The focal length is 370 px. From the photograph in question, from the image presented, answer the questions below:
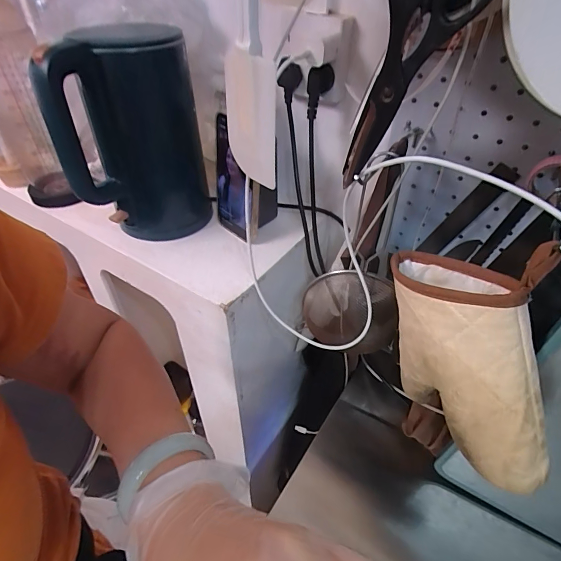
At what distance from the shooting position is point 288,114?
0.513 metres

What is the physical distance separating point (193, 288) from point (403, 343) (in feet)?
0.833

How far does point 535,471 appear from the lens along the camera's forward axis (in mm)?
312

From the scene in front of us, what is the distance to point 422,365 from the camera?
0.374m

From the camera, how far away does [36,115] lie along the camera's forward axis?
596 mm

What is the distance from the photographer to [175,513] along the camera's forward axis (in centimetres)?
19.0

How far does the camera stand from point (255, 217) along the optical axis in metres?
0.507

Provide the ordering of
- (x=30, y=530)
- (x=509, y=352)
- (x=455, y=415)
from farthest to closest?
(x=455, y=415)
(x=509, y=352)
(x=30, y=530)

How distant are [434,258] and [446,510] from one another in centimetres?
39.6

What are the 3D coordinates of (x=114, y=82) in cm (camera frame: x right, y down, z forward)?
(-18.3, -21.8, 41.0)

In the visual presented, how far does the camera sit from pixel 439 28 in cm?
24.0

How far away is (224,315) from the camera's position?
44.2 cm

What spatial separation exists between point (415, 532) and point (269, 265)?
0.480 metres

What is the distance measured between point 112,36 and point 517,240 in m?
0.522

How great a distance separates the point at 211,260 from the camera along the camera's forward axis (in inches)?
19.82

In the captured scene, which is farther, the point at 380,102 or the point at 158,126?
the point at 158,126

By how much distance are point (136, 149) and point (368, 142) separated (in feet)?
0.971

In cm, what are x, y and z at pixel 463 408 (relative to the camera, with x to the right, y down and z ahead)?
(16.5, 11.5, 33.5)

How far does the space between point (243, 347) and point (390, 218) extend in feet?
0.845

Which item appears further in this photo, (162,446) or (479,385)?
(479,385)

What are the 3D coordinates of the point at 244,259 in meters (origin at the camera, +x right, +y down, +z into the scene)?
(-0.048, -0.029, 0.497)

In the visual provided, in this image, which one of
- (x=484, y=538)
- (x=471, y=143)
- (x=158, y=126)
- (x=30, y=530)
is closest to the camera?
(x=30, y=530)
